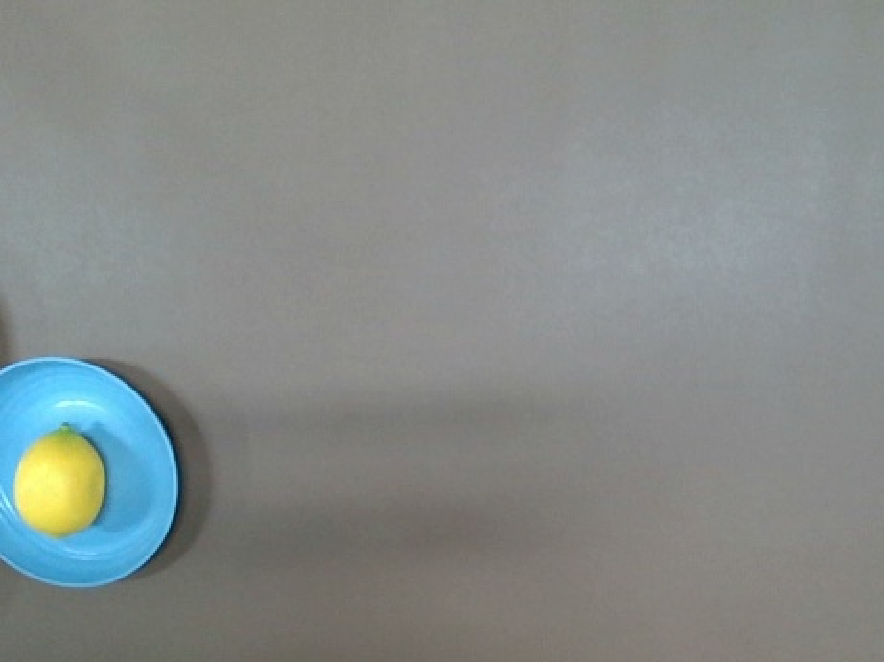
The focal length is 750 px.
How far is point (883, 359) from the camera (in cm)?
57.8
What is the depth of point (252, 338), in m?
0.615
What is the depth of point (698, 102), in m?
0.556
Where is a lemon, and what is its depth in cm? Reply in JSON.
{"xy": [60, 472], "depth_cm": 58.5}
